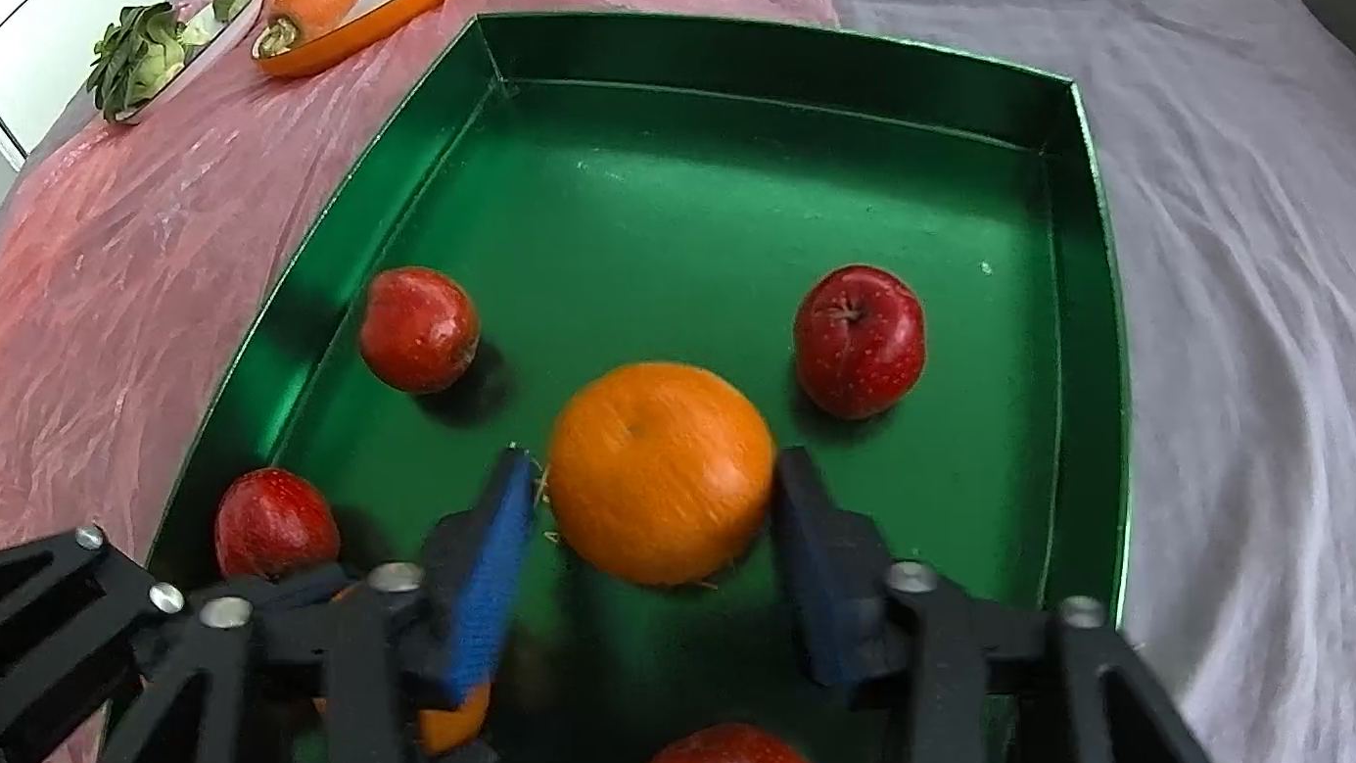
How wide is the orange at (662, 454) from the gripper's point of view?
a) 0.023 meters b) 0.041 meters c) 0.013 meters d) 0.073 meters
b
Give me the depth of the green tray.
a) 0.370 meters b) 0.189 meters
b
